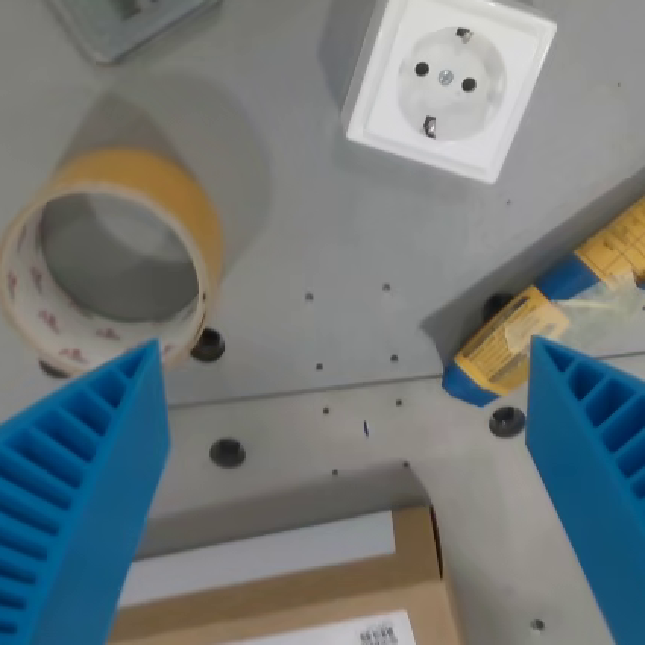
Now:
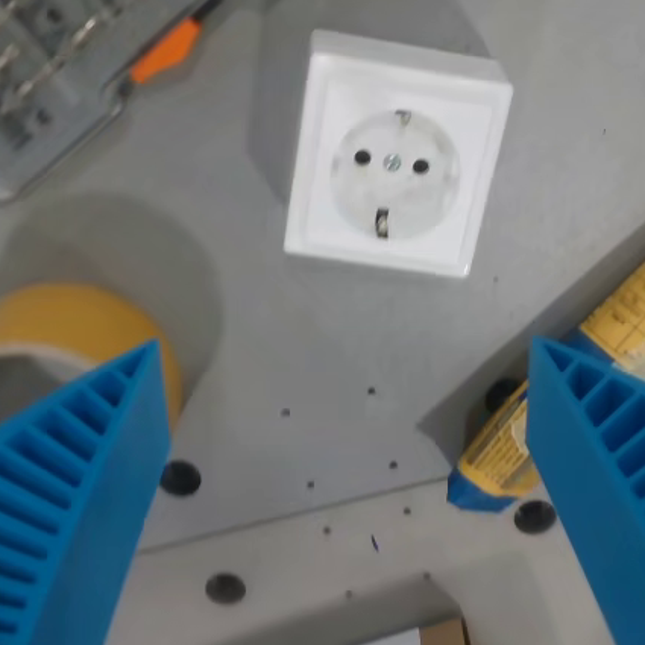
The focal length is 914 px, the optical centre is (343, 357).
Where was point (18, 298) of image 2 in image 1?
[98, 155]
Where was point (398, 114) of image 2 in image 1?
[459, 34]
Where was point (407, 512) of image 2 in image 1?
[399, 404]
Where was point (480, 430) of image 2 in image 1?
[476, 332]
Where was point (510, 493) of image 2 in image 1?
[495, 389]
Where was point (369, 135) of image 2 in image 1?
[431, 50]
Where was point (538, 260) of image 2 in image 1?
[546, 190]
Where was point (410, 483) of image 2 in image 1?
[406, 377]
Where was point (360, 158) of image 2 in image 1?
[419, 69]
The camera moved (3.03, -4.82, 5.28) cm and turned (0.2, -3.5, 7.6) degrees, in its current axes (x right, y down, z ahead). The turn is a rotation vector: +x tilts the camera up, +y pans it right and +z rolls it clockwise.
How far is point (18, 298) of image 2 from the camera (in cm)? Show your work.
Same point in image 1: (98, 155)
Lens distortion: small
With the camera's turn undone = (98, 155) rotated by (-0.2, 3.5, -7.6) degrees = (133, 191)
Disparity in x = 133 - 18 = 115 px
Pixels from centre = 133 - 343 = -210 px
Depth = (focal length * move right - pixels from centre * move ahead) / disparity = (914 * 3.03 - (-210) * 5.28) / 115 = (2769.42 - (-1108.8)) / 115 = 3878.22 / 115 = 33.7 cm
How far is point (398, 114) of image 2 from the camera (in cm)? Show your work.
Same point in image 1: (459, 34)
Lens distortion: small
With the camera's turn undone = (459, 34) rotated by (-0.2, 3.5, -7.6) degrees = (472, 19)
Disparity in y = 19 - 114 = -95 px
Pixels from centre = 19 - 357 = -338 px
Depth = (focal length * move down - pixels from centre * move ahead) / disparity = (914 * (-4.82) - (-338) * 5.28) / (-95) = (-4405.48 - (-1784.64)) / (-95) = -2620.84 / (-95) = 27.6 cm
